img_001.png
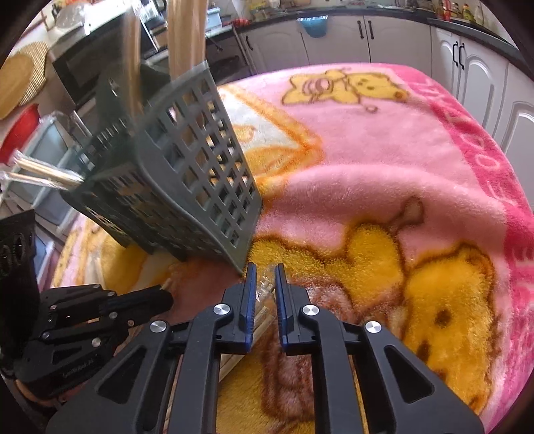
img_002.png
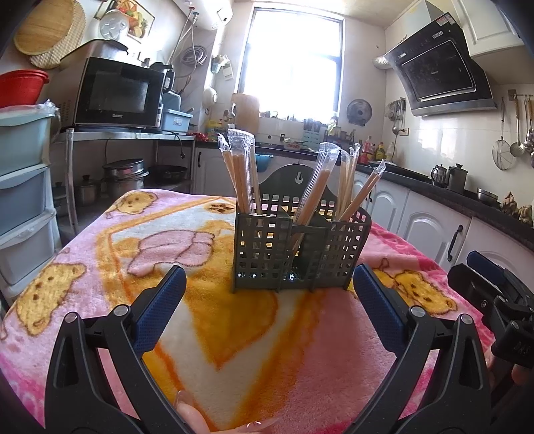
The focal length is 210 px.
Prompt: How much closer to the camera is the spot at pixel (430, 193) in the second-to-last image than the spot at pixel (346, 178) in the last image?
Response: 188 millimeters

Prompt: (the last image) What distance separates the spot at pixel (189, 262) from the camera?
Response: ~293 millimeters

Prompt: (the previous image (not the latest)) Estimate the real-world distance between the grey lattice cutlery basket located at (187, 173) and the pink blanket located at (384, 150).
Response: ~178 millimeters

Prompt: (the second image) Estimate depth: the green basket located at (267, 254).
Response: ~247 millimeters

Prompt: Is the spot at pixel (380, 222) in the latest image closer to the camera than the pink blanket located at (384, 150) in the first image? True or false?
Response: false

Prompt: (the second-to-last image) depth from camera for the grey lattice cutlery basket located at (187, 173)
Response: ~89 millimeters

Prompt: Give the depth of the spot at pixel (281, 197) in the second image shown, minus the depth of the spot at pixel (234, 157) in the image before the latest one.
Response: 167 millimeters

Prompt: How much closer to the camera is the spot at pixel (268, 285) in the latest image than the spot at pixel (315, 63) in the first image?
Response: 768 millimeters

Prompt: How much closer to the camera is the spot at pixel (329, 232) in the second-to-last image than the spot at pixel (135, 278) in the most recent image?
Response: 86 millimeters

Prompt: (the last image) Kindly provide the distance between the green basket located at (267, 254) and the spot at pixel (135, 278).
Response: ~186 millimeters

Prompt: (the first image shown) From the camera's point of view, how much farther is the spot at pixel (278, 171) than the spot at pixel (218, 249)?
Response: ~70 millimeters

